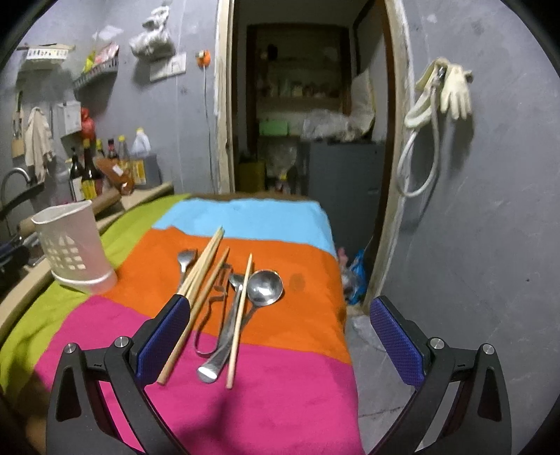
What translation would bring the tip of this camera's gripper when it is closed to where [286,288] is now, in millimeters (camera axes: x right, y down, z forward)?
(10, 32, 133)

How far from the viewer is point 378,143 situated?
105.6cm

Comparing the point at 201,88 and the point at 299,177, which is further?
the point at 299,177

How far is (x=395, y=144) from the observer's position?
0.732m

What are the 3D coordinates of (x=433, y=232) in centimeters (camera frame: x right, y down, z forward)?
(60.5, -0.4, 67.8)

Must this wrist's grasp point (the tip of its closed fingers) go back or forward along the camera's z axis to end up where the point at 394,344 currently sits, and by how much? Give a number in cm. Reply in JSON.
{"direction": "back", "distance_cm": 5.5}

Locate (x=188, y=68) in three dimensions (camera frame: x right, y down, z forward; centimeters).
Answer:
(-34.4, -63.6, 59.4)

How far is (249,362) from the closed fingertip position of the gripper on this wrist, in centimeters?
9.0

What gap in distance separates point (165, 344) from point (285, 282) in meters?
0.207

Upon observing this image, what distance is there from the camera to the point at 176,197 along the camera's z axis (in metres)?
0.565

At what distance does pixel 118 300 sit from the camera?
0.223 m

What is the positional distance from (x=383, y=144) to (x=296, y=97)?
3.576 feet

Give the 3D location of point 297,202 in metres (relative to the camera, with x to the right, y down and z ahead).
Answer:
(0.047, -0.074, 0.504)

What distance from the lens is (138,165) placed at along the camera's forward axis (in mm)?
679

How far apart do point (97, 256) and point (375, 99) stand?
5.360 ft

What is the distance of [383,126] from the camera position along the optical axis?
44.32 inches

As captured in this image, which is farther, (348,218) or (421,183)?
(348,218)

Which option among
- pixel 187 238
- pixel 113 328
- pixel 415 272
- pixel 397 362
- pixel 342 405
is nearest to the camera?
pixel 397 362

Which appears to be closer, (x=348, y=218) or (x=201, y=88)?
(x=201, y=88)

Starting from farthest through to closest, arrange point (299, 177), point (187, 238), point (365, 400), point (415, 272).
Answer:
1. point (299, 177)
2. point (415, 272)
3. point (365, 400)
4. point (187, 238)

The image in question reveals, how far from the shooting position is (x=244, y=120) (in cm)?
174.0

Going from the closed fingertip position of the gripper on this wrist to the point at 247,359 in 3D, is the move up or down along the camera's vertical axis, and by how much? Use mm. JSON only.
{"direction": "down", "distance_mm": 76}

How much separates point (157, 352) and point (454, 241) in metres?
0.806

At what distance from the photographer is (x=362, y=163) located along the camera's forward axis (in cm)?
109.2

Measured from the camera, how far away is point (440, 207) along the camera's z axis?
0.633 m

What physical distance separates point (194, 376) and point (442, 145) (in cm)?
91.4

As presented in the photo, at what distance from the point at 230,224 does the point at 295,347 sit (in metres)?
0.280
